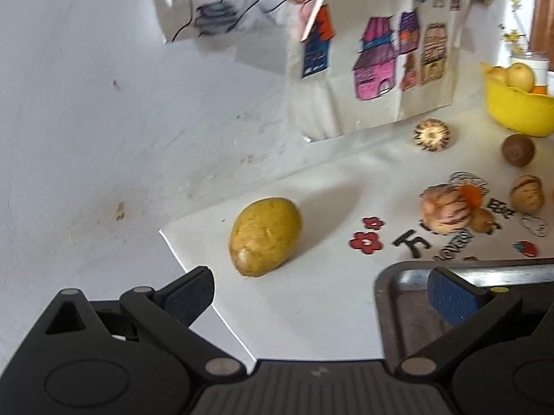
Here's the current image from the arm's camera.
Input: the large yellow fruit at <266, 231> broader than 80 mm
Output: nope
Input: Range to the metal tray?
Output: approx. 231 mm
